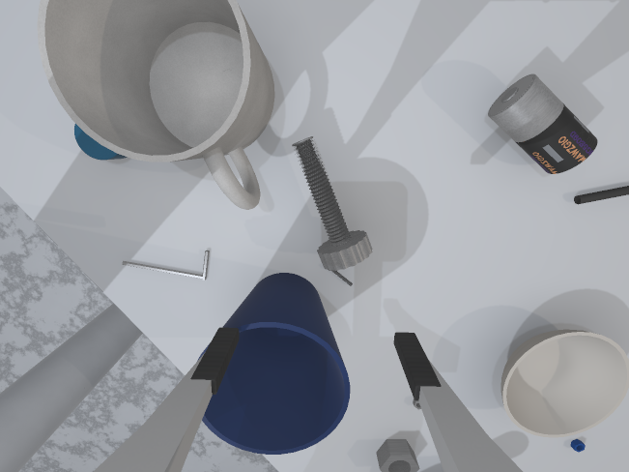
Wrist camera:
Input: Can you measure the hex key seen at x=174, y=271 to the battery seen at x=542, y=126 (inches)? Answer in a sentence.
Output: The distance is about 11.0 in.
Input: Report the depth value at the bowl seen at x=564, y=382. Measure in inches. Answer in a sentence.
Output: The camera is 11.3 in from the bowl seen at x=564, y=382.
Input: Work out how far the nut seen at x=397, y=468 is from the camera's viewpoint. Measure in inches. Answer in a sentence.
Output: I'd say 12.1 in.
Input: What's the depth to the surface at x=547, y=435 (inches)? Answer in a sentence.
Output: It's roughly 10.6 in from the lens.
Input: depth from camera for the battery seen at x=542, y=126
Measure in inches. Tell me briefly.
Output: Approximately 7.9 in.
